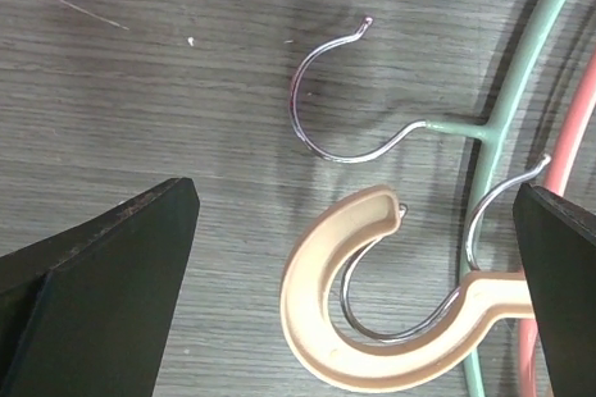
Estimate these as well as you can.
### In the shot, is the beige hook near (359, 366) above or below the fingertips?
below

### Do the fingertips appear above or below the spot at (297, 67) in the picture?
below

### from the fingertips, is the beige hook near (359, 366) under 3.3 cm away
nope

